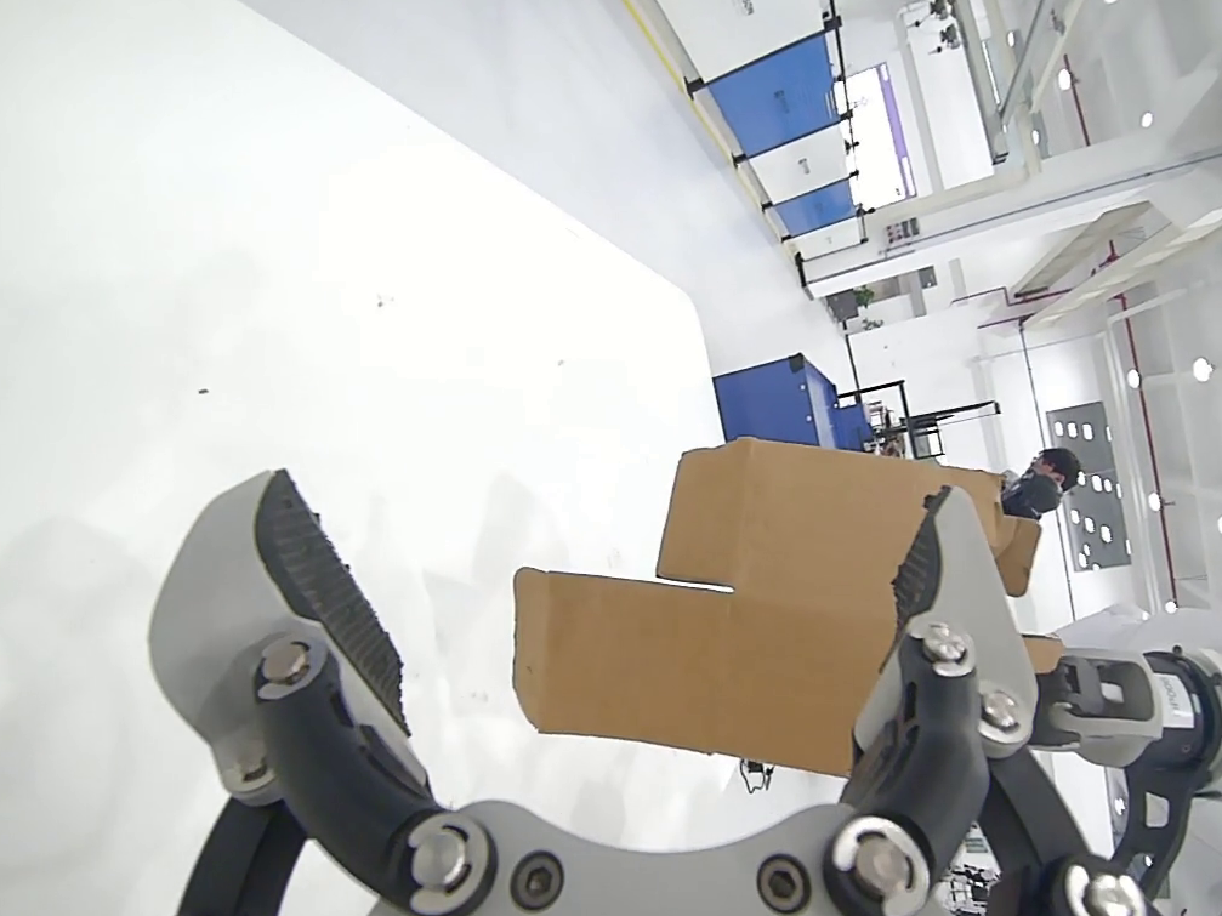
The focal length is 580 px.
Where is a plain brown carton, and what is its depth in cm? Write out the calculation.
Location: (767, 670)
Opposite edges: (747, 757), (793, 445)
Apparent size = √((793 − 747)² + (757 − 445)²) = 315 px
Physical size ≈ 14.2 cm
Depth = focal length × physical size / apparent size = 580 × 14.2 / 315 = 26.1 cm
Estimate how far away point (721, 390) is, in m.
0.940
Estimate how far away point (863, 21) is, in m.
5.626
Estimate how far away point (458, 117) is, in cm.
158.6
